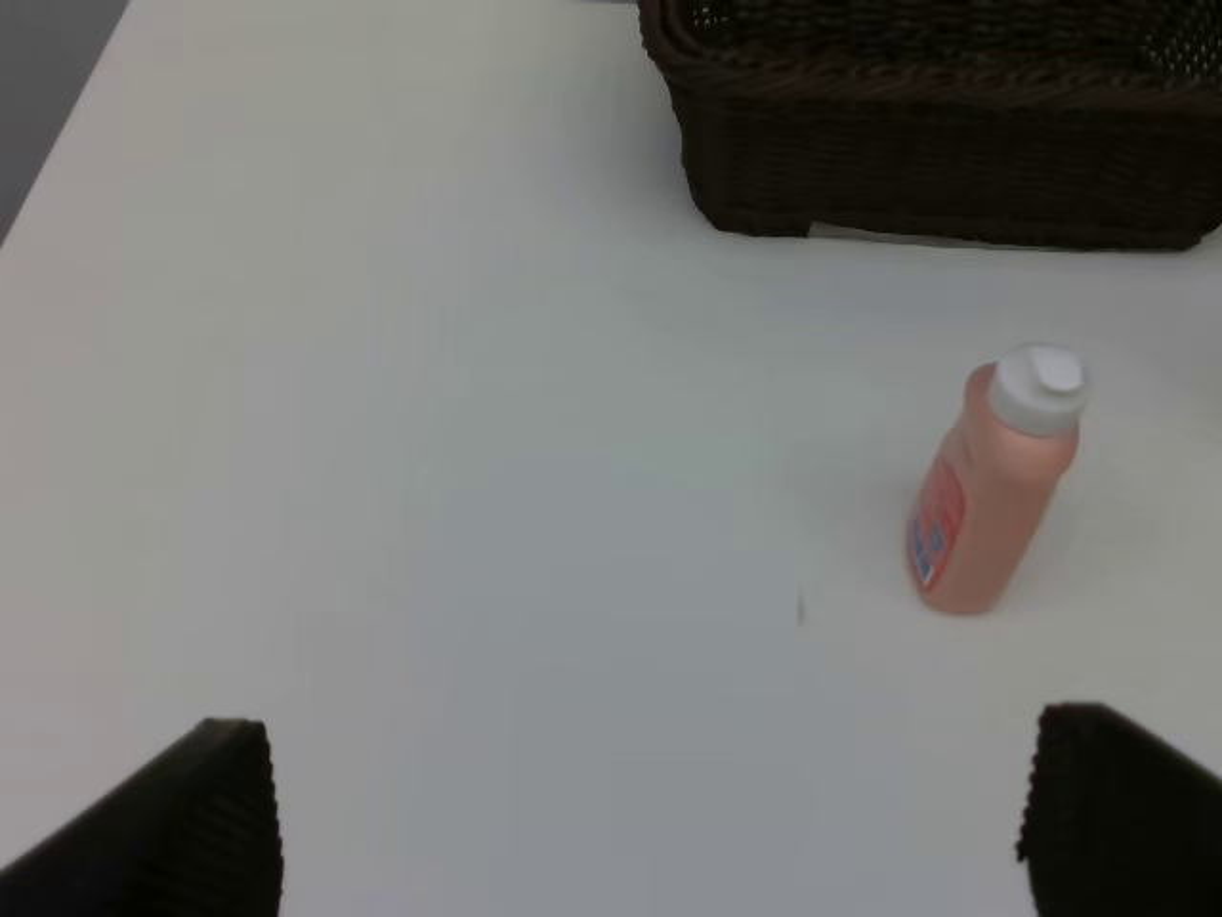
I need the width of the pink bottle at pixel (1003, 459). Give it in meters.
About 0.04 meters
